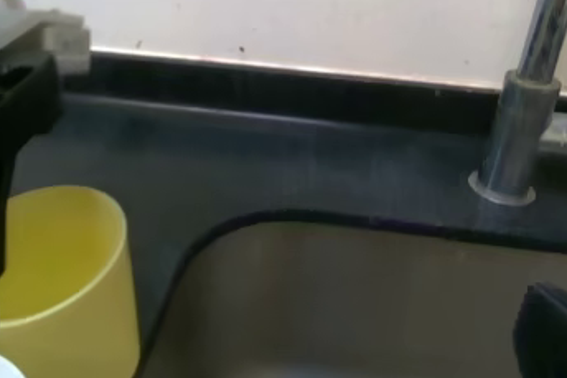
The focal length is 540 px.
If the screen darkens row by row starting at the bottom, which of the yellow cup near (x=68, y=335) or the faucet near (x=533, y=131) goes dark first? The yellow cup.
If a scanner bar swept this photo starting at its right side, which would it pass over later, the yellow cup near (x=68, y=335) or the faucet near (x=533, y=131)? The yellow cup.
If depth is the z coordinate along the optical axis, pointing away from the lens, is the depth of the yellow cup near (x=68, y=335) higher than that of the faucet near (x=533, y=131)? No.
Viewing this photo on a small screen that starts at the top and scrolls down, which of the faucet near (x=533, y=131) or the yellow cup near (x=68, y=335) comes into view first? The faucet.
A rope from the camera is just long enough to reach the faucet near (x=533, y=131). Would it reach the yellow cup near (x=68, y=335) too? Yes.
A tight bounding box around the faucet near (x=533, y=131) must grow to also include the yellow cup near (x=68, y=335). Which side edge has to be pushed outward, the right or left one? Left.
